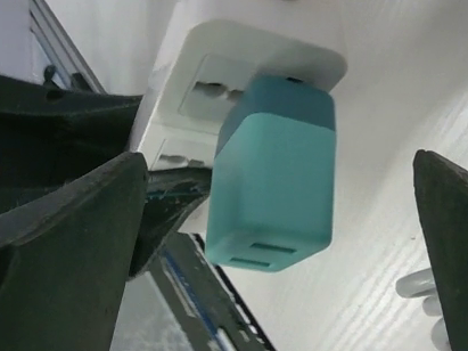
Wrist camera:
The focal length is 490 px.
the white power strip located at x=243, y=34 range from camera	129 mm
distance from camera to the teal plug	128 mm
the teal plug real-world length	54 mm
